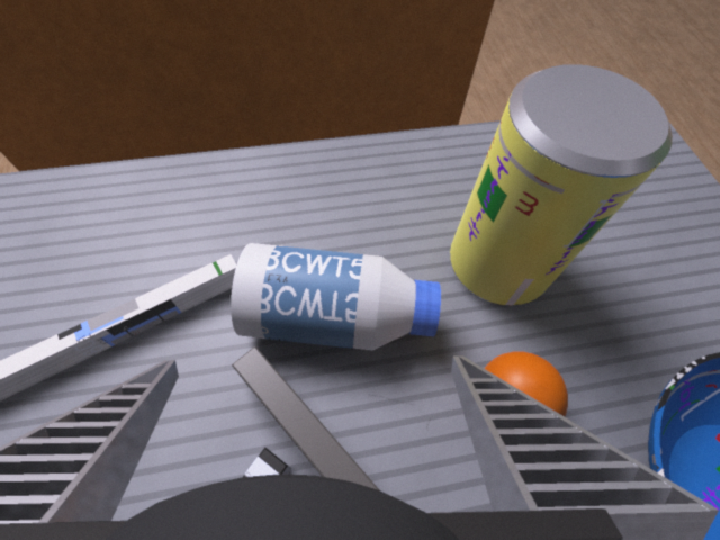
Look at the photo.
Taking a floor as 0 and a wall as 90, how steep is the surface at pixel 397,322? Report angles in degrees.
60°.
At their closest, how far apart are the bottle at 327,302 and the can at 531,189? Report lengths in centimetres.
2.5 cm.
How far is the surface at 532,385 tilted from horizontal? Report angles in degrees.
7°.
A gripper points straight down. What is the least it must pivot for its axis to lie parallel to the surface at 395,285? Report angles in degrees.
58°.
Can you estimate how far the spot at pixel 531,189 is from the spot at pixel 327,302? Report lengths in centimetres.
10.5 cm.
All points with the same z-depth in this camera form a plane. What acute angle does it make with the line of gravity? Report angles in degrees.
60°.
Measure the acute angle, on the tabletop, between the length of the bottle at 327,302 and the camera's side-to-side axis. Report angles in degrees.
6°.
